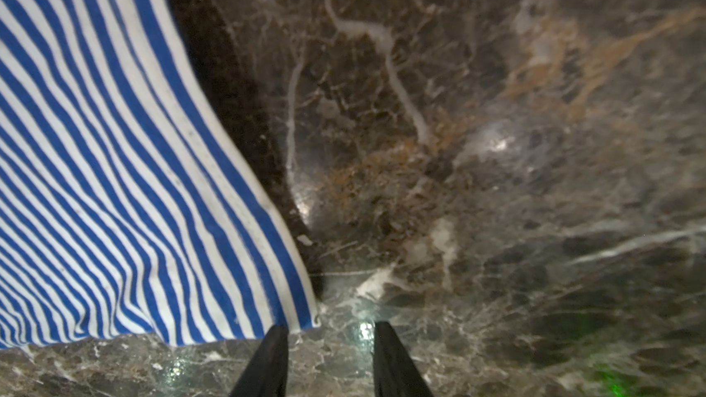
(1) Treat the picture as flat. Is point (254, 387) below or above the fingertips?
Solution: below
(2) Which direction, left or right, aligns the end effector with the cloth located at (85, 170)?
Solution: left
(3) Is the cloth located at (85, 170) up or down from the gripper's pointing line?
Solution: up
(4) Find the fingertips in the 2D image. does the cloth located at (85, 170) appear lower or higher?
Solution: higher
